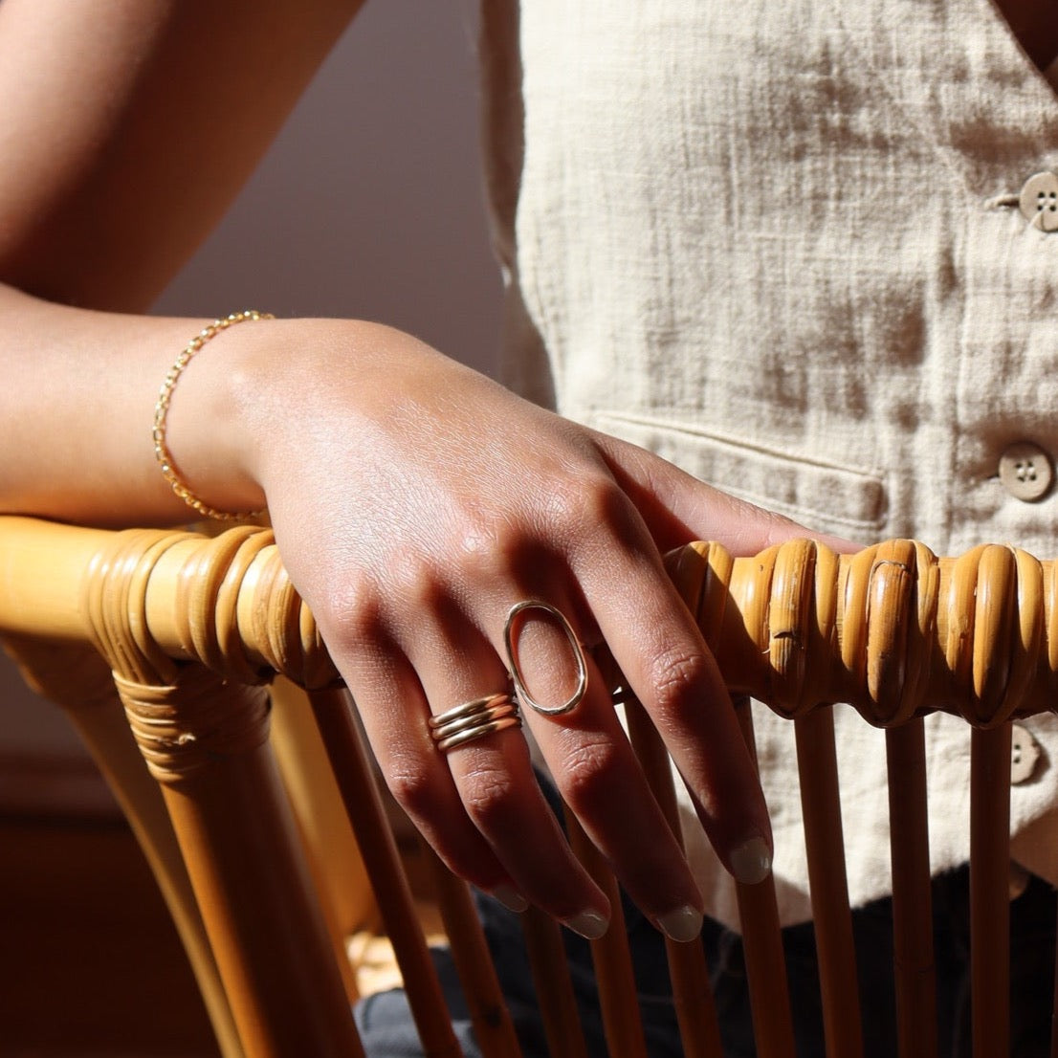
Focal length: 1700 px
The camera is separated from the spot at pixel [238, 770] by forty-four centimetres.
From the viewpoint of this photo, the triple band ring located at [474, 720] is thirty-six centimetres away.
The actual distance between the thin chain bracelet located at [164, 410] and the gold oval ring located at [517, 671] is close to sixteen centimetres.
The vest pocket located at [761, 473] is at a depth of fifty-seven centimetres.
